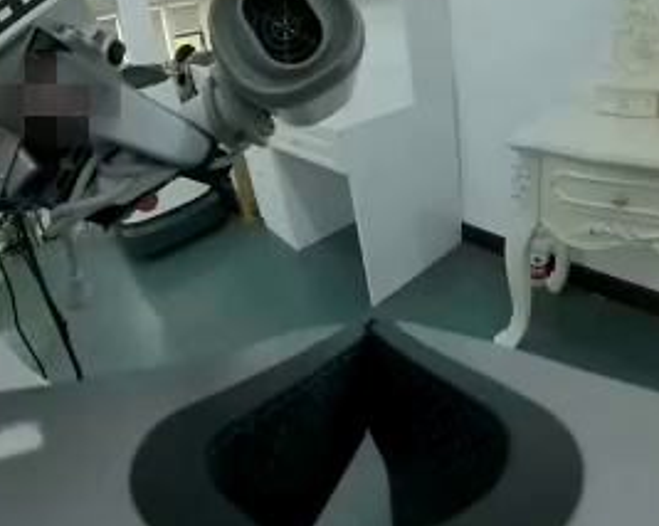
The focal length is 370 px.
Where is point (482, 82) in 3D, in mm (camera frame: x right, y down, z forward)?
(604, -687, 1261)

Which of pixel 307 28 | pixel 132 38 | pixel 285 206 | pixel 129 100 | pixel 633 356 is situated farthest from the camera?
pixel 132 38

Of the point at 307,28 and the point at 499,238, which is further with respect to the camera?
the point at 499,238

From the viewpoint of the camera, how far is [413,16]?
112.2cm

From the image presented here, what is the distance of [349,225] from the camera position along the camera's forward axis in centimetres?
217.5

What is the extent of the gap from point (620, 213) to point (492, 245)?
3.241ft

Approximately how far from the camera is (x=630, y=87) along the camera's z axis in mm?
724

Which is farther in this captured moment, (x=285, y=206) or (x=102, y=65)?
(x=285, y=206)

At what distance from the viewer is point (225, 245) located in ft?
7.481

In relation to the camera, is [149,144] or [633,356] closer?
[149,144]

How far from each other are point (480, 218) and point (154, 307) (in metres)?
1.680

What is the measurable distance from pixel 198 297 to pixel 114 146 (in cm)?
181.9

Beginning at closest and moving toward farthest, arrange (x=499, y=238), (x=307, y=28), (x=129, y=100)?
(x=307, y=28) → (x=129, y=100) → (x=499, y=238)

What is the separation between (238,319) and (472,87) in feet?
4.724

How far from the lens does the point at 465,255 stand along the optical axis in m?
1.712

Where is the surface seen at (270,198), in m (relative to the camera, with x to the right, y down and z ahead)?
(-0.336, -0.349, 2.076)

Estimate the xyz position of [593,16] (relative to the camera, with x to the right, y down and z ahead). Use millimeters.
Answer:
(805, -703, 787)

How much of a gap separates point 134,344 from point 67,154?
1.741 m

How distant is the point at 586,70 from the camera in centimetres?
90.6

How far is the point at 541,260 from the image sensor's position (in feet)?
4.736

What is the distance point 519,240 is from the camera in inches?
38.89

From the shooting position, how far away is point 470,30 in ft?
3.847

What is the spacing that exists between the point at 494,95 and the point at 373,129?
1.704ft
